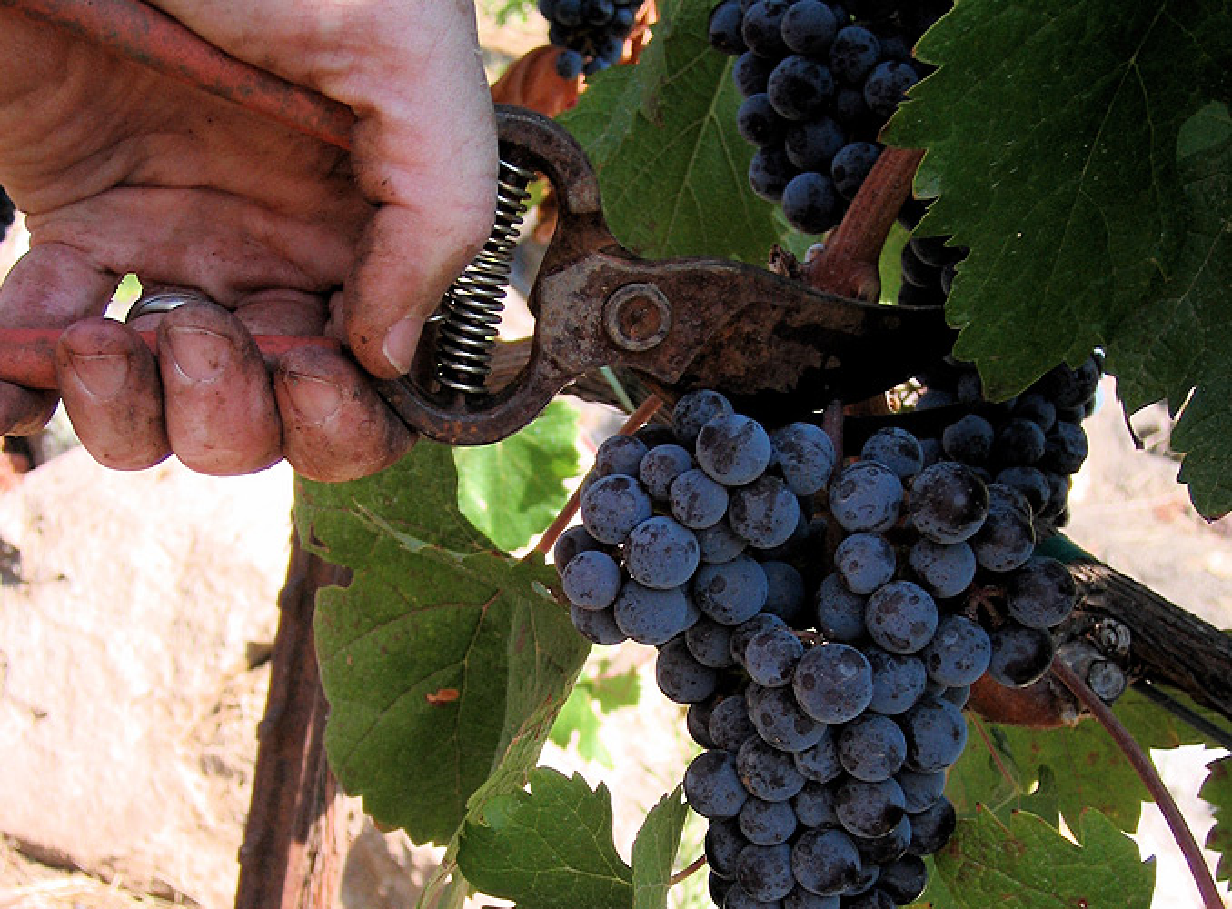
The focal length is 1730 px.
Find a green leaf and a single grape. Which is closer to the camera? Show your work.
Green leaf: at (431, 646), depth ≈ 42.1 cm
Single grape: at (833, 682), depth ≈ 27.4 cm
Depths: 27.4 < 42.1
Closer: single grape
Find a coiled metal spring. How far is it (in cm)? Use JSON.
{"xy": [482, 291], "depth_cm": 33.0}
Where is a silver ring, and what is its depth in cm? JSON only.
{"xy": [166, 300], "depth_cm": 33.9}
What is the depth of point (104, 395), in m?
0.305
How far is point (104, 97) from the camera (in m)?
0.350
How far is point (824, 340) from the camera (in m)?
0.323
